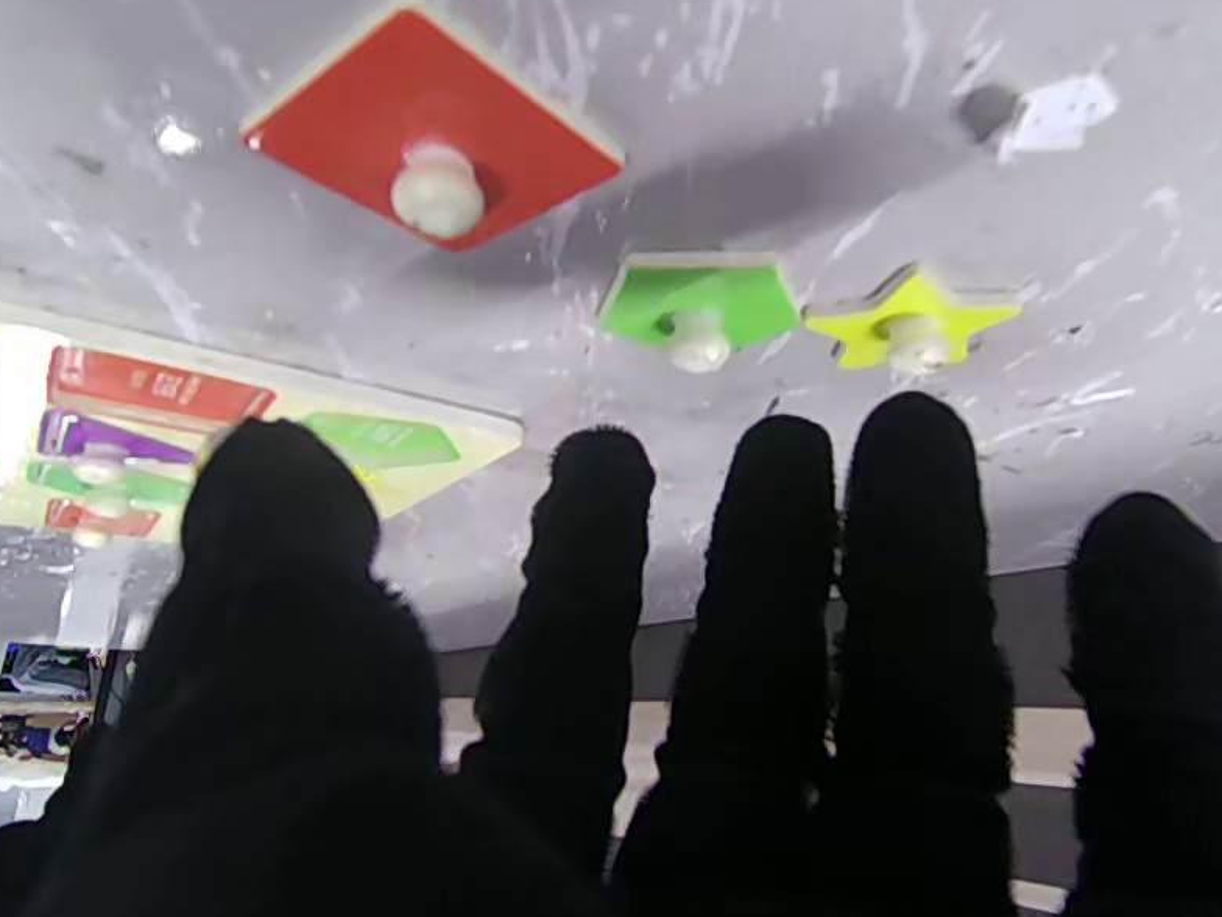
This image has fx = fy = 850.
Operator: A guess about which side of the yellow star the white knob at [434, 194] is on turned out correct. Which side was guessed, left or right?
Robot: left
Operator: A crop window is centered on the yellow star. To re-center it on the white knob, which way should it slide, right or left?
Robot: left
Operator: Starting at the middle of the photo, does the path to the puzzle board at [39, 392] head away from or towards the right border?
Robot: away from
